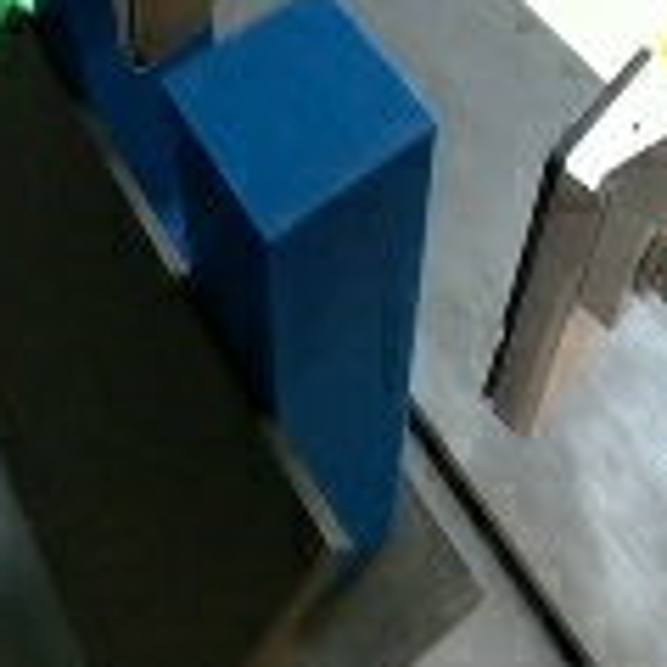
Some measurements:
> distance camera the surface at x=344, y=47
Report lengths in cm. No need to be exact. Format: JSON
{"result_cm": 13}
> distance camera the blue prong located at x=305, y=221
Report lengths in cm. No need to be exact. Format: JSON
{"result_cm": 12}
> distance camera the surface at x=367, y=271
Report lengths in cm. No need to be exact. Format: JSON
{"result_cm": 14}
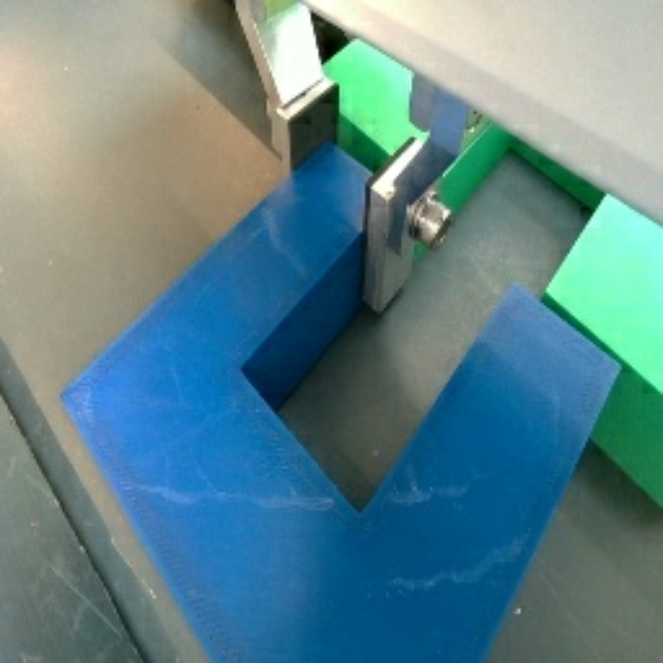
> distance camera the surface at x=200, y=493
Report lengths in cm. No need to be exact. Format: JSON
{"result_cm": 10}
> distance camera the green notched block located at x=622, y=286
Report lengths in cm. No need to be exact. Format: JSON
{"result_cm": 12}
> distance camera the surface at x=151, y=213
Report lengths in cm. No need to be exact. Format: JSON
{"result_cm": 16}
